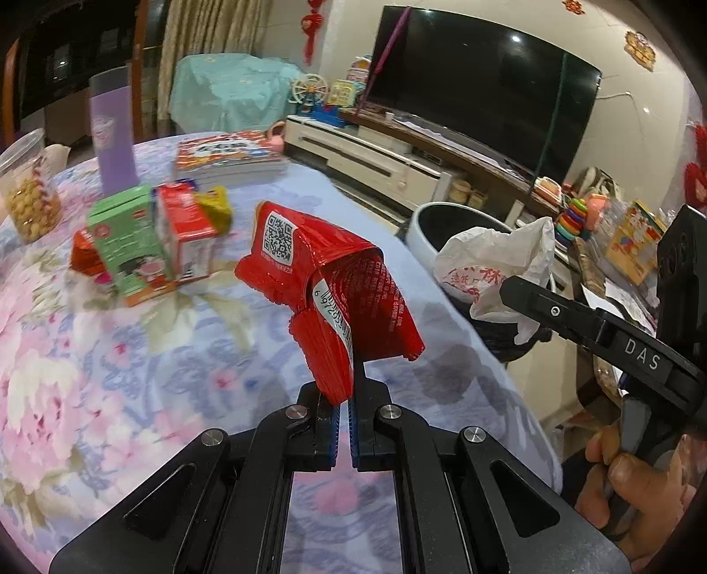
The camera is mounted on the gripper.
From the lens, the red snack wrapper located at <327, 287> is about 91 mm away.
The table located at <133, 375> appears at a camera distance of 137 mm.
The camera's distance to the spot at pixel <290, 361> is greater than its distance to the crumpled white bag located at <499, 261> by 31 mm.
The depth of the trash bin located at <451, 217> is 362 mm.
